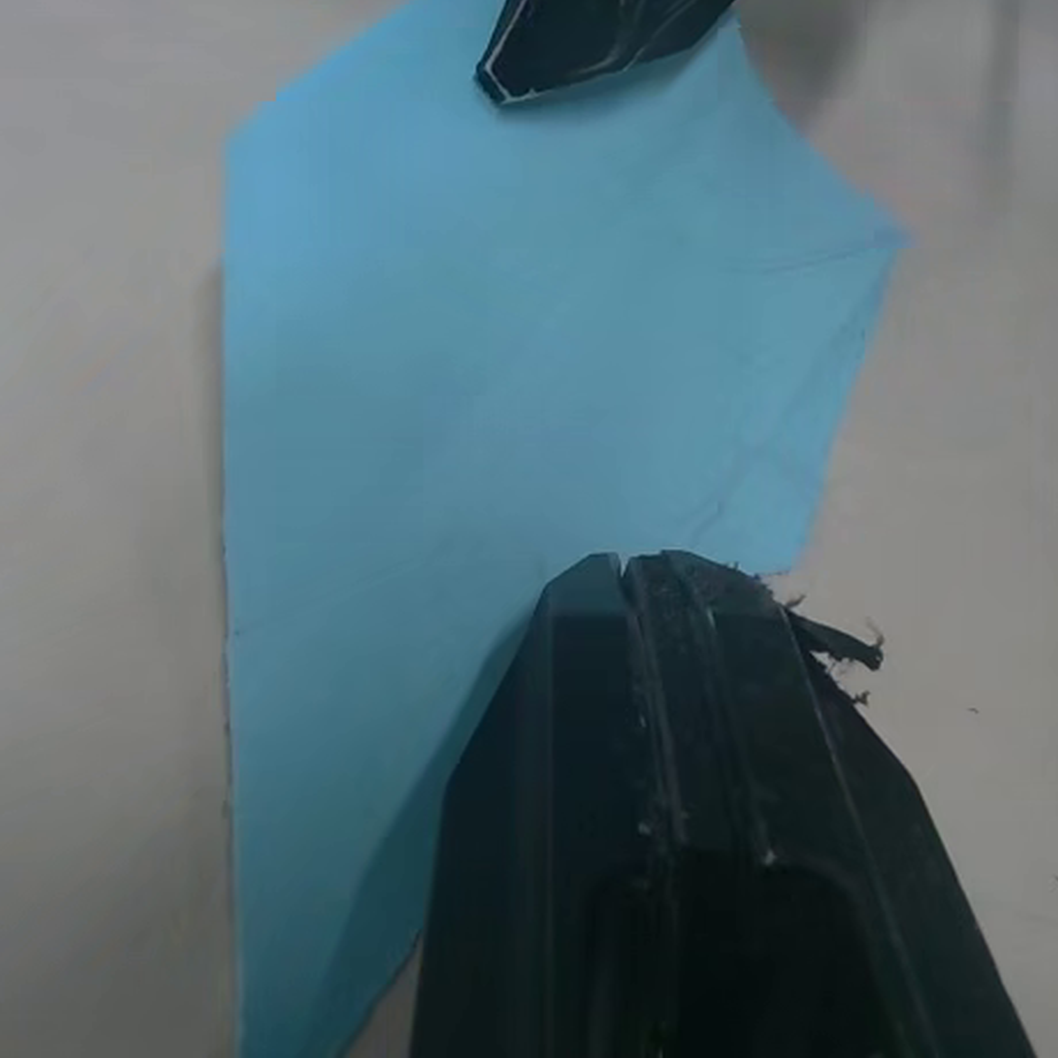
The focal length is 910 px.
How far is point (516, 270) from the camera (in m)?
0.12
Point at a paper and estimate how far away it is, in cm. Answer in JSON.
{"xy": [541, 334], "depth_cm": 11.2}
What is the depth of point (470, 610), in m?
0.09
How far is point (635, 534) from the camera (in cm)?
10.2
